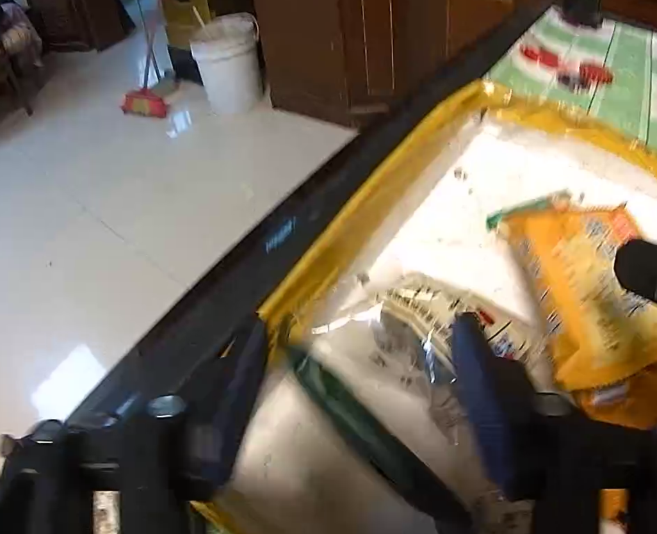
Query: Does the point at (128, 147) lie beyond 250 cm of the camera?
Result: No.
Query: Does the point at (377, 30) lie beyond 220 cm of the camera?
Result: No.
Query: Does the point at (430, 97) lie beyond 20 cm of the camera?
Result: Yes.
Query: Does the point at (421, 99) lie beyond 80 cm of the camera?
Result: No.
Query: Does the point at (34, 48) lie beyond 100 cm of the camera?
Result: Yes.
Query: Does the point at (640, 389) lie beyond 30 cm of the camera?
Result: No.
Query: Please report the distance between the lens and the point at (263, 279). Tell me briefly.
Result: Maybe 23.0 cm.
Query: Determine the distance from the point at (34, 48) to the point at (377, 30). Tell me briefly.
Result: About 255.4 cm.
